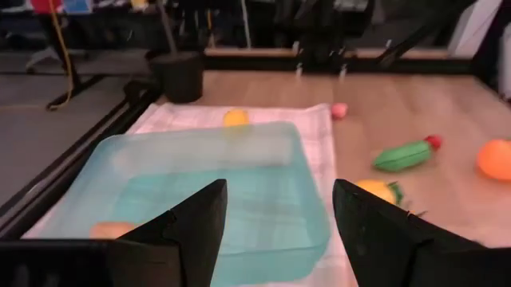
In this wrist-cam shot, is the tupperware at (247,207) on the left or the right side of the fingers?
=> Left
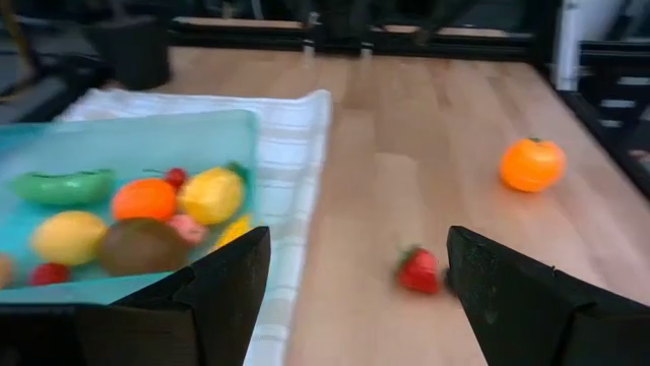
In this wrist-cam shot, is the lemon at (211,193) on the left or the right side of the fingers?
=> Left
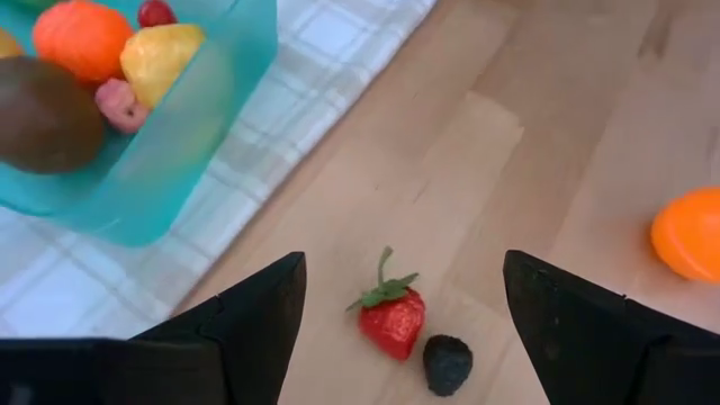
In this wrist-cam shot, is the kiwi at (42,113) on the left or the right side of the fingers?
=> Left
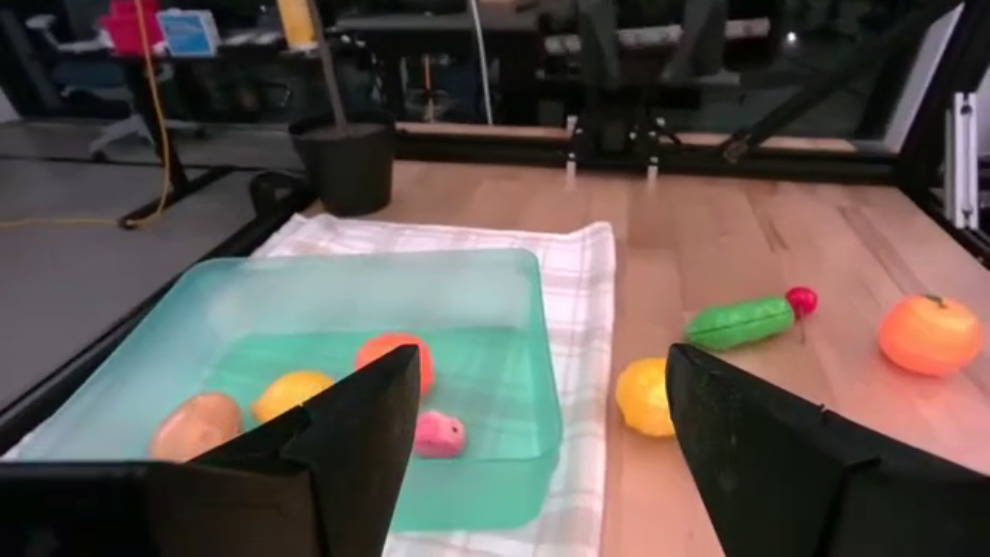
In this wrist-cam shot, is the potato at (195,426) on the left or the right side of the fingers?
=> Left
